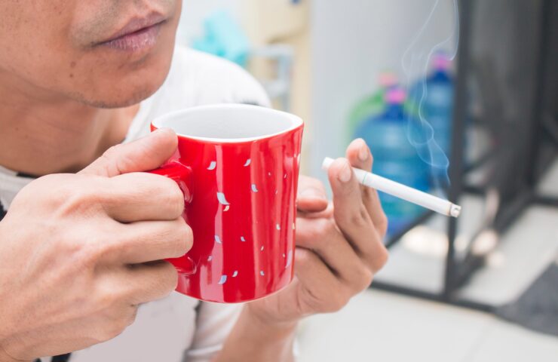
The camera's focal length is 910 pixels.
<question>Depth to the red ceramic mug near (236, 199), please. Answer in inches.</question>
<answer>Approx. 18.2 inches.</answer>
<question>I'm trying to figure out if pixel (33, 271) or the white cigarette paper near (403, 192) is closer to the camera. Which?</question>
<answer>Pixel (33, 271).</answer>
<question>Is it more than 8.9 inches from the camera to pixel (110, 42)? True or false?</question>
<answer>True.</answer>
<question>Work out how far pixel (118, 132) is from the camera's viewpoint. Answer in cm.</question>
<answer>Approx. 66.5 centimeters.</answer>
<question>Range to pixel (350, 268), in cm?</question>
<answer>Approx. 57.2 centimeters.</answer>
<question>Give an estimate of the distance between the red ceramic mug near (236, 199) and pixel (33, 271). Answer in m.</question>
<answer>Approx. 0.105 meters.</answer>
